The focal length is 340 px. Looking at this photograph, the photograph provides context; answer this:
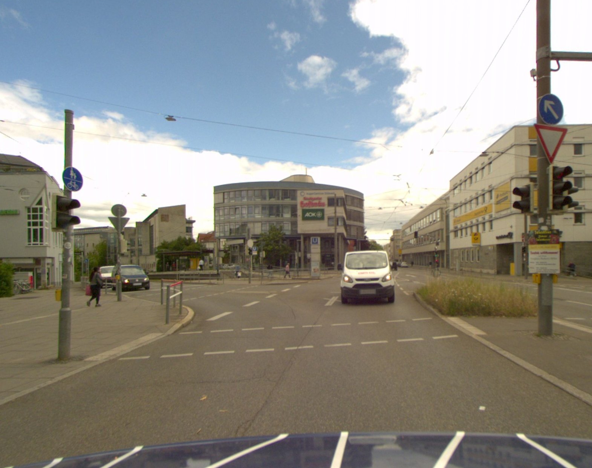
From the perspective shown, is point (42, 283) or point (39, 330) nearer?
point (39, 330)

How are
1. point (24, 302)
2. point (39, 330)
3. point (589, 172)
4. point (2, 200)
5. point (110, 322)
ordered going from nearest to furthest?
point (39, 330) < point (110, 322) < point (24, 302) < point (589, 172) < point (2, 200)

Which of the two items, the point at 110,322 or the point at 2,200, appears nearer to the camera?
the point at 110,322

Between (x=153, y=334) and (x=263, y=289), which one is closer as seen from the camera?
(x=153, y=334)

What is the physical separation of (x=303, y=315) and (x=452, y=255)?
1992 inches

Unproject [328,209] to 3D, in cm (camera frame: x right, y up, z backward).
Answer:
(641, 425, -6181)

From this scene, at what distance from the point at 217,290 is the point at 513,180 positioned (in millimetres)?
29887

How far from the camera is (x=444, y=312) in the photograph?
8419mm

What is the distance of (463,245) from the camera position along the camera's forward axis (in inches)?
1884

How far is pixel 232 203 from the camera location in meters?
74.8

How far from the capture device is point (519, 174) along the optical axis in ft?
103

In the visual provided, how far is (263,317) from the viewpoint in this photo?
10.7m

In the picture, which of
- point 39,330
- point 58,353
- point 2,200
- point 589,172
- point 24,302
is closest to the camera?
point 58,353

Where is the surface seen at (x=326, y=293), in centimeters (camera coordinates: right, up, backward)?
(168, -305, -1710)

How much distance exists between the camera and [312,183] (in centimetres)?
7290

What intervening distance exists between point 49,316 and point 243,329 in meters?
8.39

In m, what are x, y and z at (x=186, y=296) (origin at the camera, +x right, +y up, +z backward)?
(-5.57, -3.39, -19.07)

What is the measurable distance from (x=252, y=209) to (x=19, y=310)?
210 ft

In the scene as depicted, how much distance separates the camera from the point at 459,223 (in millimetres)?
50441

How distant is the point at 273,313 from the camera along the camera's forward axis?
1129cm

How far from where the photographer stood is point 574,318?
8.30 m

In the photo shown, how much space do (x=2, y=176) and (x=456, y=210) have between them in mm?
54670

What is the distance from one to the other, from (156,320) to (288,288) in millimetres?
11452
